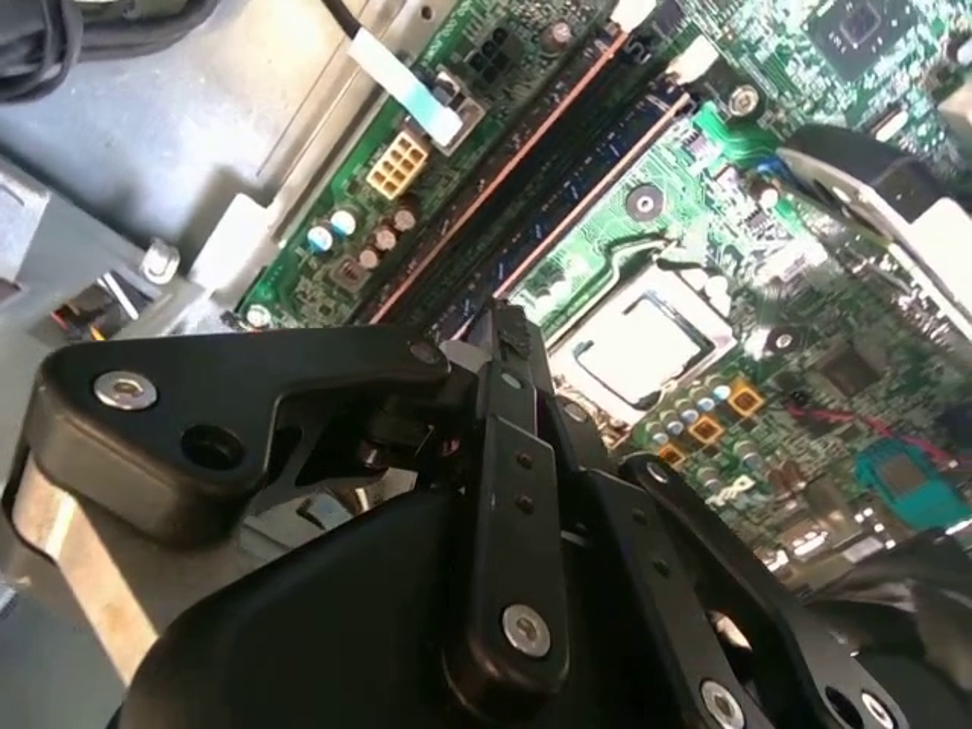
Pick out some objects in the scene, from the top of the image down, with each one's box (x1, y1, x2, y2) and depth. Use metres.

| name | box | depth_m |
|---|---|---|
| green motherboard | [240, 0, 972, 568] | 0.208 |
| black cable | [0, 0, 222, 103] | 0.169 |
| white cable connector | [349, 29, 463, 147] | 0.160 |
| red wire | [785, 406, 955, 463] | 0.227 |

